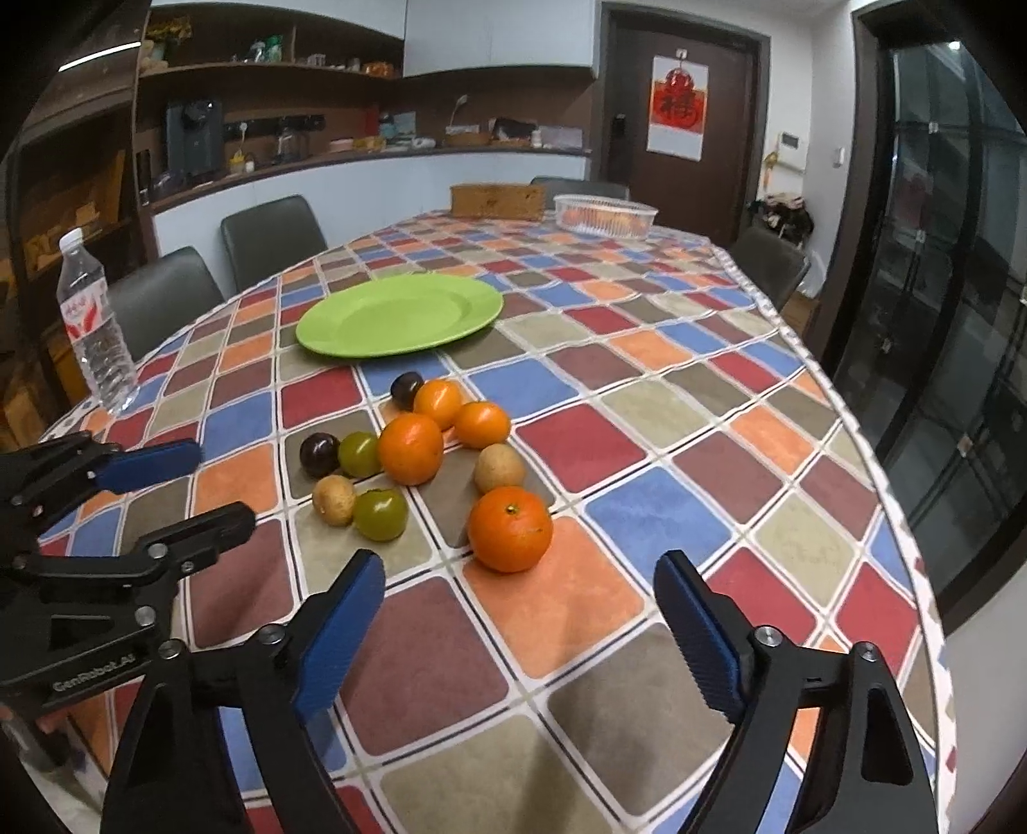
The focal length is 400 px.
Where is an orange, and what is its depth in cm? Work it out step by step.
Position in the image: (509, 528)
Endpoints: (510, 485), (510, 574)
Span in pixels = 574 − 485 = 89 px
True span ≈ 4.1 cm
Depth = focal length × true span ÷ span in pixels = 400 × 4.1 ÷ 89 = 18.4 cm
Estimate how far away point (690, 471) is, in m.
0.242
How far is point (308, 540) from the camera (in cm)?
18.9
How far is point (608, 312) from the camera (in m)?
0.439
